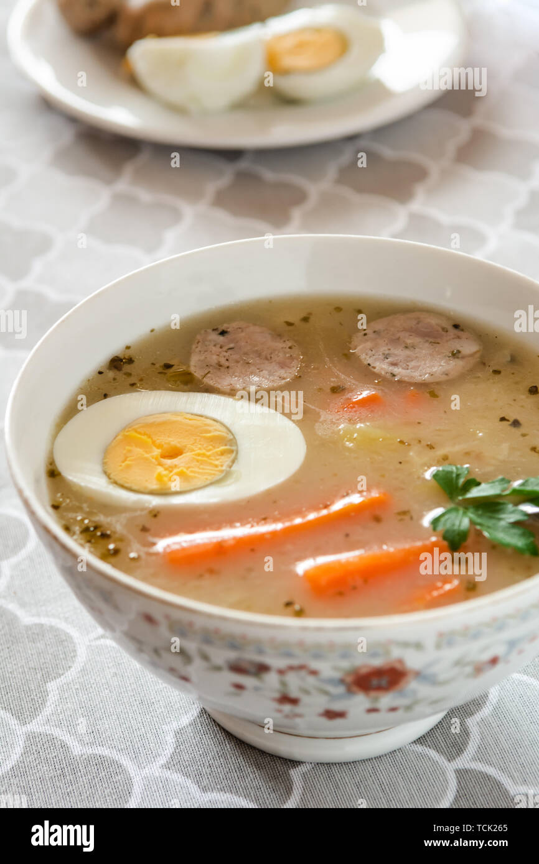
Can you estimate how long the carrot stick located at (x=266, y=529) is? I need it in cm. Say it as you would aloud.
Five centimetres.
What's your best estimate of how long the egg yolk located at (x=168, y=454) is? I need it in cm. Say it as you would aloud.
Three centimetres.
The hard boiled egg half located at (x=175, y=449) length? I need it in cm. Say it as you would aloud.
Six centimetres.
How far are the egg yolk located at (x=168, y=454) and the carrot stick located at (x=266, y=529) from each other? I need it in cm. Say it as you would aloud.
Four centimetres.
